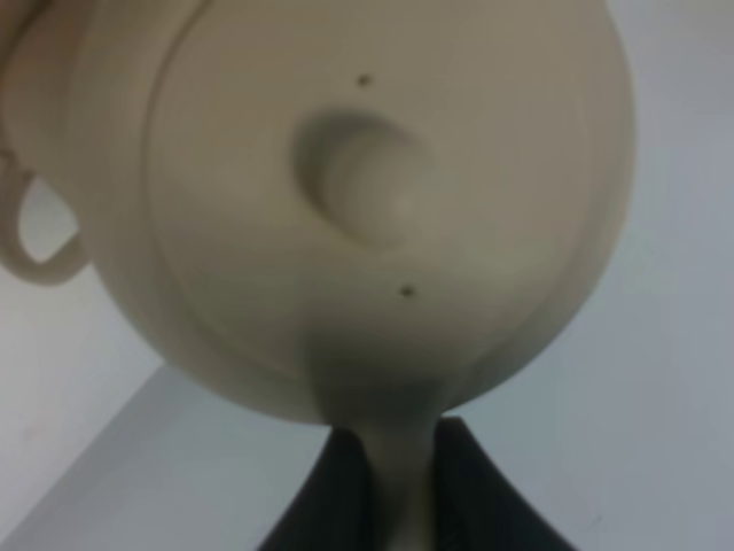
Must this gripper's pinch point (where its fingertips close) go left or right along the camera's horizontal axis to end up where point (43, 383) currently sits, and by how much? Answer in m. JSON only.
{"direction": "left", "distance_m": 0.125}

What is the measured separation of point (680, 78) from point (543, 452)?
0.190 metres

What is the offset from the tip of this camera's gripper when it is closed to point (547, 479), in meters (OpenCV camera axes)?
(0.087, 0.070, 0.231)

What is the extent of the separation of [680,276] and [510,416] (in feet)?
0.345

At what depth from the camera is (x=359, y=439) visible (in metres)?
0.109

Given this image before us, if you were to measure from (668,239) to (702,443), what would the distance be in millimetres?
99

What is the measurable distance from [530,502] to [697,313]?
123mm

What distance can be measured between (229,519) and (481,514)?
336mm

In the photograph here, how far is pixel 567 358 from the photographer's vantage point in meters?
0.342

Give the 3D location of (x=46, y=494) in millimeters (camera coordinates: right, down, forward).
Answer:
(-164, 111, 361)

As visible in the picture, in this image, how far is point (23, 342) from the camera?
0.739 feet

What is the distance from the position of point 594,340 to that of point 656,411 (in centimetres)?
4.4

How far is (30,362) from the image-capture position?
240 millimetres

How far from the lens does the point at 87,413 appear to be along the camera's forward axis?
12.65 inches

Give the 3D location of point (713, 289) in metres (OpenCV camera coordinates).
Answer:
(0.162, 0.005, 0.325)

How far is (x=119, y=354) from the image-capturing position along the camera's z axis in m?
0.298

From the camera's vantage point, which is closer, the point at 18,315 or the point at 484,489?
the point at 484,489

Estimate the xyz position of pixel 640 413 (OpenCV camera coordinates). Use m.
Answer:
(0.133, 0.065, 0.337)

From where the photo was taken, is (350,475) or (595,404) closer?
(350,475)

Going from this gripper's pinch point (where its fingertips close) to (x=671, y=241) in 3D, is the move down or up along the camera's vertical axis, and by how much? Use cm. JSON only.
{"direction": "up", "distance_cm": 4.9}

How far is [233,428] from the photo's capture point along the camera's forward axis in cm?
38.7

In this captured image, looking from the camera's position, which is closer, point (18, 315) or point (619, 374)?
point (18, 315)

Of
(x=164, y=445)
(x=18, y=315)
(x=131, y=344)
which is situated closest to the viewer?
(x=18, y=315)

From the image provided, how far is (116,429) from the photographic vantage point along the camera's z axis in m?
0.375

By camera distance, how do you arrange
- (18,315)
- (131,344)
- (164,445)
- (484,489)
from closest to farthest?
(484,489)
(18,315)
(131,344)
(164,445)

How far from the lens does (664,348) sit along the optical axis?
332 mm

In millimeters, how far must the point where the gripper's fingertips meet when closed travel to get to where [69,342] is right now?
173
